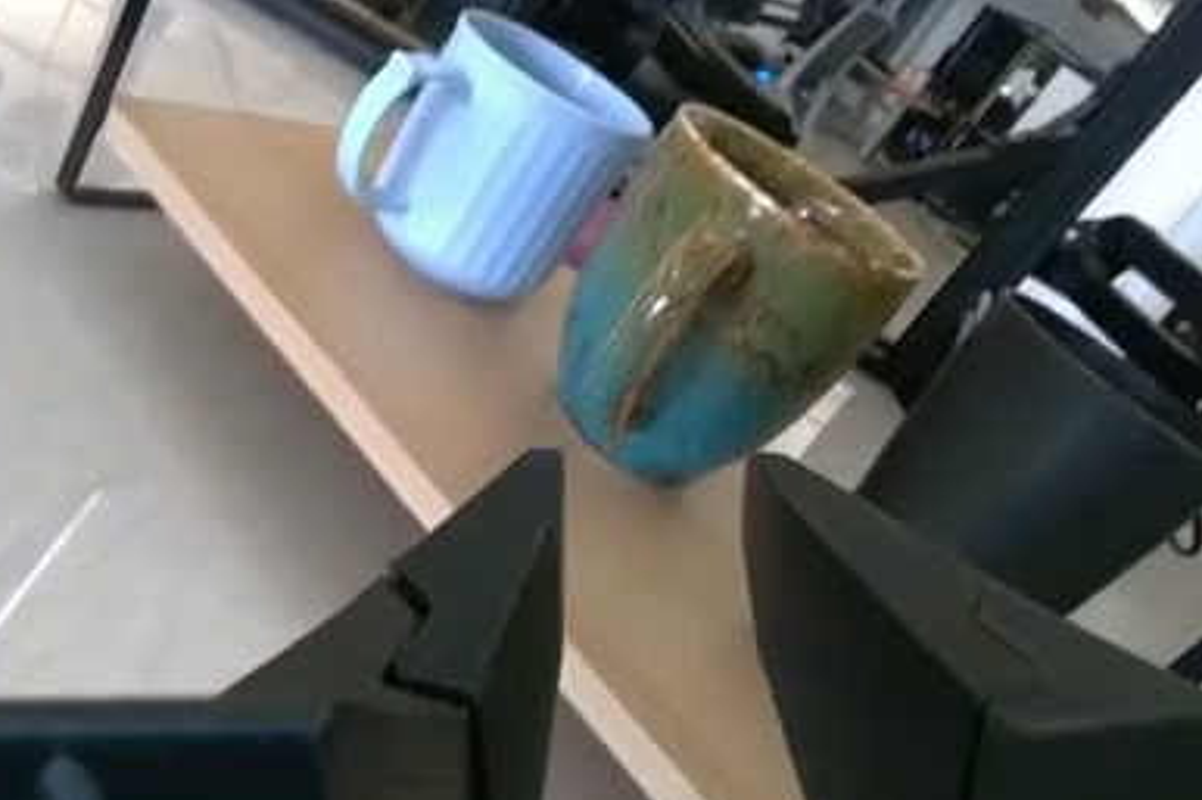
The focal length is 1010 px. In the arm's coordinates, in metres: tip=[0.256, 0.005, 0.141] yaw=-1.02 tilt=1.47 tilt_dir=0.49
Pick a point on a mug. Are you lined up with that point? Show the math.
Mug: at (518, 141)
Spot straight below the gripper: below the image
Error right in the image ≈ -0.004 m
Error up in the image ≈ 0.256 m
Image right, in the arm's axes = (cos(yaw), sin(yaw)) = (cos(-1.02), sin(-1.02)) = (0.523, -0.852)
Image up, in the arm's axes = (-sin(yaw), cos(yaw)) = (0.852, 0.523)
Move = error right × image right + error up × image up = -0.004 × (0.523, -0.852) + 0.256 × (0.852, 0.523) = (0.216, 0.137) m
Goal = tip + move = (0.256, 0.005) + (0.216, 0.137) = (0.472, 0.142) m
Distance to move = √(0.216² + 0.137²) = 0.256 m
Lined up (within 0.02 m)? 0.256 ≥ 0.02, so no
